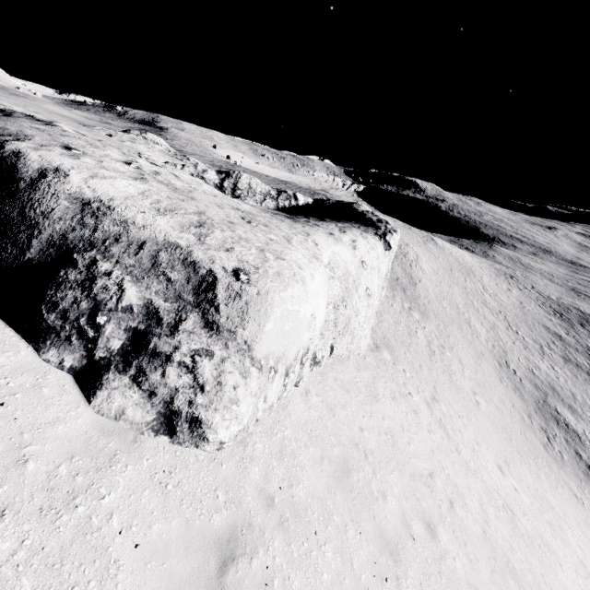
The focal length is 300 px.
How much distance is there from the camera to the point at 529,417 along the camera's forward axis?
2770 centimetres

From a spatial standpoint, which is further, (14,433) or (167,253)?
(167,253)

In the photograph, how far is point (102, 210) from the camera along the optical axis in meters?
6.67

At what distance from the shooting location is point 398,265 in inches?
1513

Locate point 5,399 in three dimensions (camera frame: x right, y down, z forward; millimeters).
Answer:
(-4473, 1614, 4551)

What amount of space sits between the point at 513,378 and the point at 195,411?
3686 centimetres

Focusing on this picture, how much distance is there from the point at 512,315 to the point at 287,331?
50638 mm

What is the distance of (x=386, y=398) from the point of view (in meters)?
14.4

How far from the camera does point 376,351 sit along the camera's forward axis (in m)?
19.4

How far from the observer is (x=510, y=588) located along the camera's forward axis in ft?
27.8

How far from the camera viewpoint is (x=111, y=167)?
818 centimetres

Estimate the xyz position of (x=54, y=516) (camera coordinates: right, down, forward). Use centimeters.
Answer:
(-310, 286, 381)

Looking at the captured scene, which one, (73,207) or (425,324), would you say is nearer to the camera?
(73,207)

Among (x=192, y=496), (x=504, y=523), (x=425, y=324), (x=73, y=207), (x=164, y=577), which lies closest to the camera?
(x=164, y=577)

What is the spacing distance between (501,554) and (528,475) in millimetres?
13991

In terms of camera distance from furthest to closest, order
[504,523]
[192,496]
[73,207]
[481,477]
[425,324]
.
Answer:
[425,324] → [481,477] → [504,523] → [73,207] → [192,496]

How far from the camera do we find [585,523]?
64.6 ft

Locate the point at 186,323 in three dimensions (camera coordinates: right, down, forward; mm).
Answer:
(-2335, 606, 6359)

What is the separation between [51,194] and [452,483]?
52.3 ft

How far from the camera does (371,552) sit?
6348 mm

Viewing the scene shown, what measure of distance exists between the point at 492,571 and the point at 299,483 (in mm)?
7080

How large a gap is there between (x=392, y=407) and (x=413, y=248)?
121 feet

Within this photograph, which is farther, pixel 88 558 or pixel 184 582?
pixel 184 582
